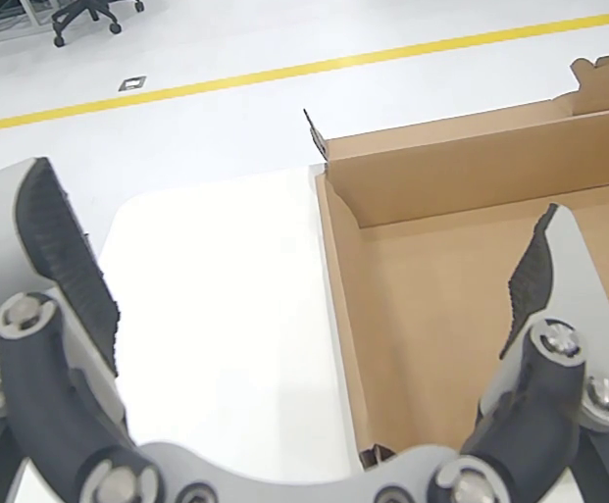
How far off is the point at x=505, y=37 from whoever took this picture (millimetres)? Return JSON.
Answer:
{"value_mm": 1924}
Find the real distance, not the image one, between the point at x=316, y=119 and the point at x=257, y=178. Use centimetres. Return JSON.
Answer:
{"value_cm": 135.5}
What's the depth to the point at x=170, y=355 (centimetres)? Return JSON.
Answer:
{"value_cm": 36.5}
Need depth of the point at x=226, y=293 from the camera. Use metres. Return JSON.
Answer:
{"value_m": 0.395}
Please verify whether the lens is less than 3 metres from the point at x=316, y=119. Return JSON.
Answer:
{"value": true}
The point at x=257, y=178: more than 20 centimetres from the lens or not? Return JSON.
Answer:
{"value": true}
